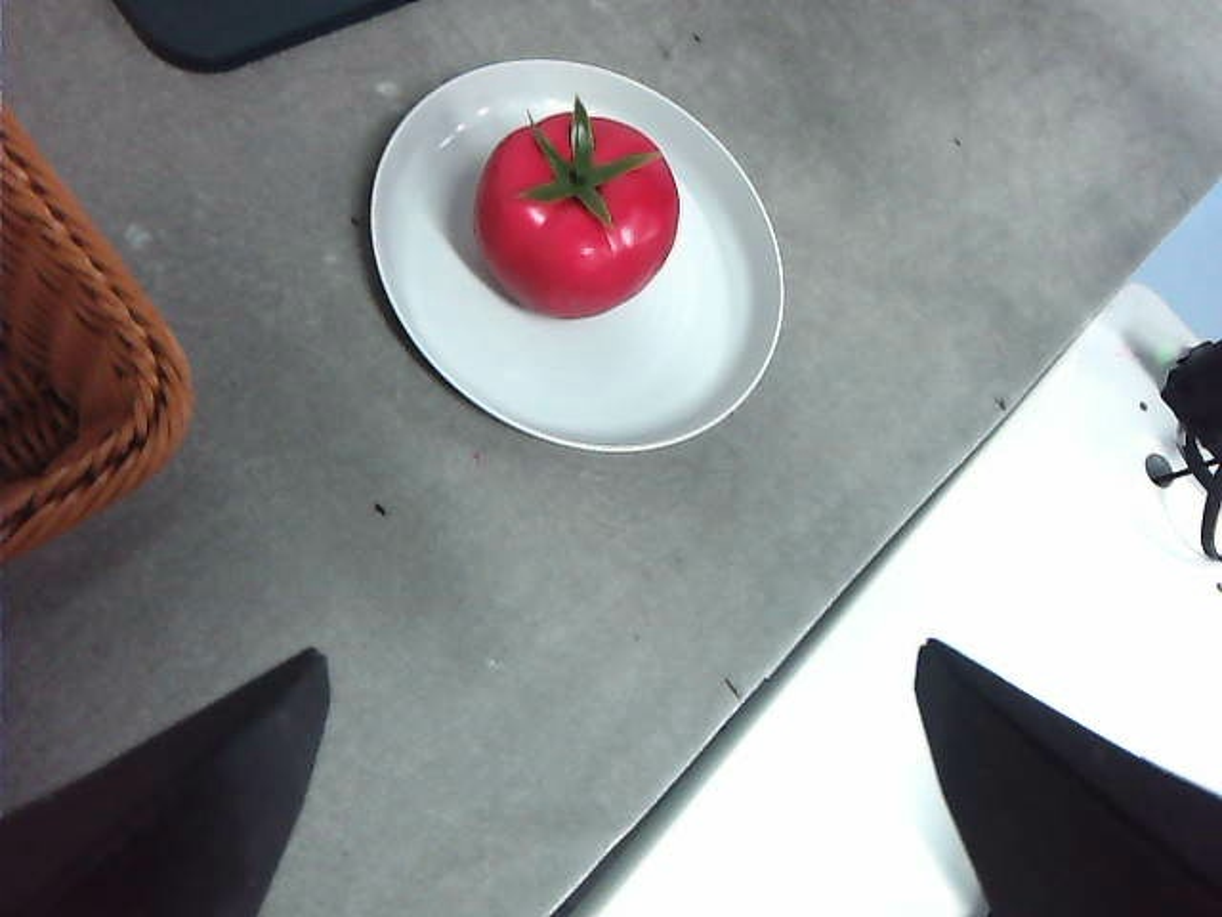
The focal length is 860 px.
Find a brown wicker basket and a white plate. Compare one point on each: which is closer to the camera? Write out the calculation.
Brown wicker basket: at (96, 377), depth ~ 27.2 cm
White plate: at (634, 377), depth ~ 38.6 cm
Comparison: 27.2 < 38.6
Closer: brown wicker basket
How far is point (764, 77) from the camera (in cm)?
47.1
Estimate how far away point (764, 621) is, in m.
0.37
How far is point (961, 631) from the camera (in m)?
0.41
